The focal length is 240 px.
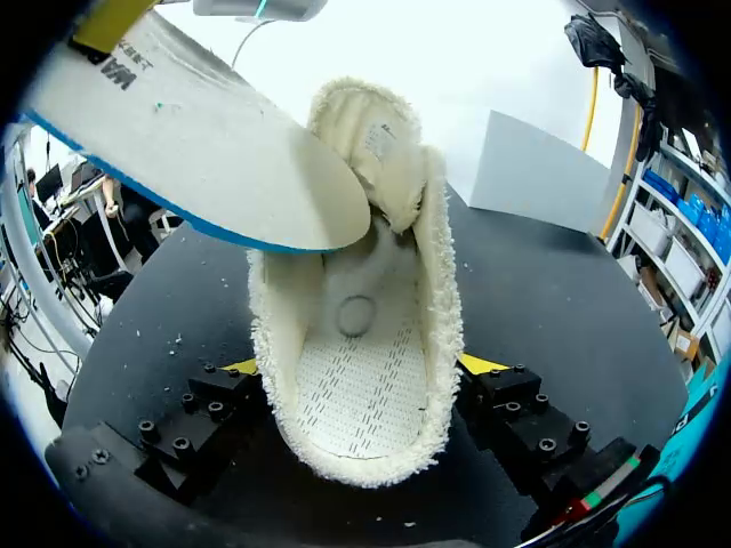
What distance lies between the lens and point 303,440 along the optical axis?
7.4 centimetres

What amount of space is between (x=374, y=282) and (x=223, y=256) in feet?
0.451

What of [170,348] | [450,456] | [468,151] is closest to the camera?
[450,456]

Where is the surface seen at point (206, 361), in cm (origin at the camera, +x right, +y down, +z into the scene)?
(-9.3, 5.3, 11.2)

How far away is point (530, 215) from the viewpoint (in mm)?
304

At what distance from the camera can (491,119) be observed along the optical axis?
0.223m

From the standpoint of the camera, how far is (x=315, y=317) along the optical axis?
131 mm

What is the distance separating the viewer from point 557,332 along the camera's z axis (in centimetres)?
14.2

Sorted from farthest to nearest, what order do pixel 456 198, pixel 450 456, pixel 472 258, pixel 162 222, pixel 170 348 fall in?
pixel 162 222, pixel 456 198, pixel 472 258, pixel 170 348, pixel 450 456

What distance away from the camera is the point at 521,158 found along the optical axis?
25.0cm

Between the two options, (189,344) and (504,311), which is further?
(504,311)

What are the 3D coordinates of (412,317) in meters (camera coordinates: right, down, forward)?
(0.027, 0.027, 0.134)

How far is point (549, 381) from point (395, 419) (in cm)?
11.1

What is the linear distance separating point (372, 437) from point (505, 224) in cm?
29.8

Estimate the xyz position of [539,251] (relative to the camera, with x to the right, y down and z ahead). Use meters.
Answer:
(0.210, -0.022, 0.235)

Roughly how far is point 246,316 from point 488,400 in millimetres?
141

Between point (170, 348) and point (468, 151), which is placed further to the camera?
point (468, 151)

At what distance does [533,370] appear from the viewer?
11.9 centimetres

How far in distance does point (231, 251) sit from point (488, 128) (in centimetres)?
31.7

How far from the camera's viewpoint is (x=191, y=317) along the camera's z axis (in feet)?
0.437

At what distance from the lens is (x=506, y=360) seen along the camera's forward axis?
0.415ft

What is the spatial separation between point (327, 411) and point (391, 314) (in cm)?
6.6

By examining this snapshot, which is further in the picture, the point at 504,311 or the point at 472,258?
the point at 472,258
